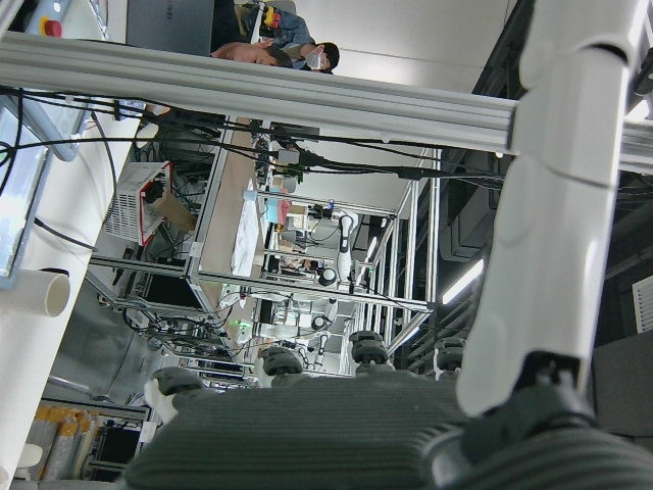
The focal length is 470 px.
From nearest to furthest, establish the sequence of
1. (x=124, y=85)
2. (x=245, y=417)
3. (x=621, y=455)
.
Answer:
(x=621, y=455)
(x=245, y=417)
(x=124, y=85)

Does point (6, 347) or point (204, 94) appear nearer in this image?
point (204, 94)

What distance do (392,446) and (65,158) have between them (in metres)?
0.941

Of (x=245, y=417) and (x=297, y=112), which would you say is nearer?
(x=245, y=417)

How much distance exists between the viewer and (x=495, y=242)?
0.090 m

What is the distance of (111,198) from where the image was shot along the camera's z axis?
1.263 metres

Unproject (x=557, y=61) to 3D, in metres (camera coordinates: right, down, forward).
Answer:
(0.045, -0.037, 0.092)

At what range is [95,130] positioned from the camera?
104.5 centimetres

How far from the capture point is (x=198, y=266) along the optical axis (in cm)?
223.0

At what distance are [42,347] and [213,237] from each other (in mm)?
1422

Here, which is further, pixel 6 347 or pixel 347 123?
pixel 6 347

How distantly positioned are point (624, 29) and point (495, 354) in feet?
0.211

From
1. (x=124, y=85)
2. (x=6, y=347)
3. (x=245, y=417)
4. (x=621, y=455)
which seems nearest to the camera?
(x=621, y=455)

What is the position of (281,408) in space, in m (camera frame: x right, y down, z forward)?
(-0.009, 0.031, 0.092)

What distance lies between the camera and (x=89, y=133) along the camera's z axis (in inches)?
40.05

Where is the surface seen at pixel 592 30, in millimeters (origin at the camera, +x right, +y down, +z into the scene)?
(50, -42, 89)

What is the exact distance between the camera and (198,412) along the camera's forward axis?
0.090 meters

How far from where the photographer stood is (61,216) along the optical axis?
40.70 inches

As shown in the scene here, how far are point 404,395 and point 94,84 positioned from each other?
575 mm

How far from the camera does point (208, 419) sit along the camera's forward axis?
8.8cm

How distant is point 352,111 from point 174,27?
2.861 ft

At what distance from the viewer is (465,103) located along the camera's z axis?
22.14 inches

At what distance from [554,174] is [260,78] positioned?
517mm
